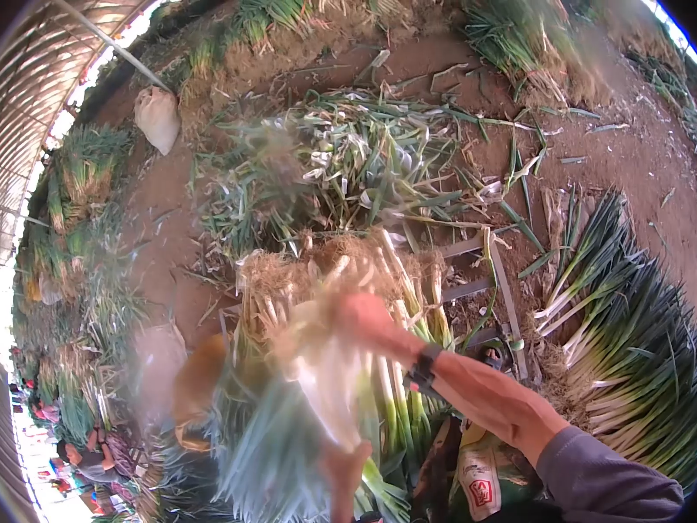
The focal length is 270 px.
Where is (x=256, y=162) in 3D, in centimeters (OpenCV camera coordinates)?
(-47.5, -51.5, 126.5)

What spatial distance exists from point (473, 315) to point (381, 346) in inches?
34.68

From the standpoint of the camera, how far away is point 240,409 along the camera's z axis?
66.2 cm

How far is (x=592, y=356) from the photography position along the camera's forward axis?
69.4 centimetres

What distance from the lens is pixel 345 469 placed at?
0.336 meters

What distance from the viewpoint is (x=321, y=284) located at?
0.689 meters

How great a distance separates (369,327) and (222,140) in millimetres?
1937

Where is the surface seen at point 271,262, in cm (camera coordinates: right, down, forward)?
(-24.4, 0.3, 83.1)

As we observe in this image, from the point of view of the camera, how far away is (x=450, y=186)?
1.190 meters

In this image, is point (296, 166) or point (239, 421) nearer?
point (239, 421)

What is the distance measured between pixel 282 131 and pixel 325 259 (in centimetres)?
84.0

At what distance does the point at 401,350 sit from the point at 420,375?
0.046 m

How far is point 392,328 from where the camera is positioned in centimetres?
37.7

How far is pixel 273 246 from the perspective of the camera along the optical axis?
132.4 cm

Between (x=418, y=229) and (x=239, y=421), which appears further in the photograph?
(x=418, y=229)

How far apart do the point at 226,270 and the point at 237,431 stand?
3.254 feet

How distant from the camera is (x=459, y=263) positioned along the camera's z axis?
1121mm

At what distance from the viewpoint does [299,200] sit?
1254 millimetres

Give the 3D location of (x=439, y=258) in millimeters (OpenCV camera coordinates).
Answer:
(310, -13, 881)

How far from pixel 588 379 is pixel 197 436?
1756mm
